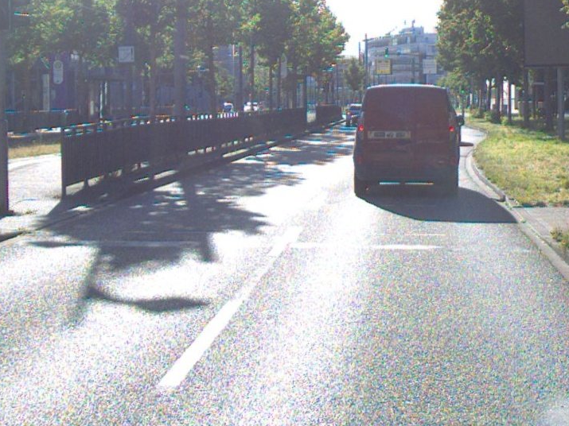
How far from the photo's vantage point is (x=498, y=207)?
65.2ft

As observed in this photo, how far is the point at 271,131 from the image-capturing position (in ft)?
167

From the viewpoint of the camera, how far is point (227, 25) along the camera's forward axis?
38.6m

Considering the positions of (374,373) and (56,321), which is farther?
(56,321)

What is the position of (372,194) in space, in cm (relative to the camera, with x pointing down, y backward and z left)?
(-31, -2266, -154)

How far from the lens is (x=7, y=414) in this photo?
22.4 feet

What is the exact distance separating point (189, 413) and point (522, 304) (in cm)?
429

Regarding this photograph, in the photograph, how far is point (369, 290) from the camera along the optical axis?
435 inches

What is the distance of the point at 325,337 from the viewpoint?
895 centimetres

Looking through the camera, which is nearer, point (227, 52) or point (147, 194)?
point (147, 194)

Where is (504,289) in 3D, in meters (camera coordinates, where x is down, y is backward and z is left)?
(0.64, -11.09, -1.91)

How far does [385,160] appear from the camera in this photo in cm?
2032

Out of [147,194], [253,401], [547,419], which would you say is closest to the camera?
[547,419]

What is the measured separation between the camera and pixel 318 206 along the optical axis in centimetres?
2012

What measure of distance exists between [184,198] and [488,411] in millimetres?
15392

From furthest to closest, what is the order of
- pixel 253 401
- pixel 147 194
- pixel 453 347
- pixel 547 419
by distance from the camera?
pixel 147 194, pixel 453 347, pixel 253 401, pixel 547 419

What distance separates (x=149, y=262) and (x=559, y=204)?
816cm

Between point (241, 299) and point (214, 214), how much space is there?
803 cm

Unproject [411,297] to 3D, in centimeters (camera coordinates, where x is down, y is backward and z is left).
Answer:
(68, -1078, -107)

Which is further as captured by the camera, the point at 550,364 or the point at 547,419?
the point at 550,364

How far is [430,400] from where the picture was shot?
7.02 metres

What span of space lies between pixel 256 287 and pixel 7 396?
431cm

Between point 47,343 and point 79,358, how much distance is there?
1.91 feet
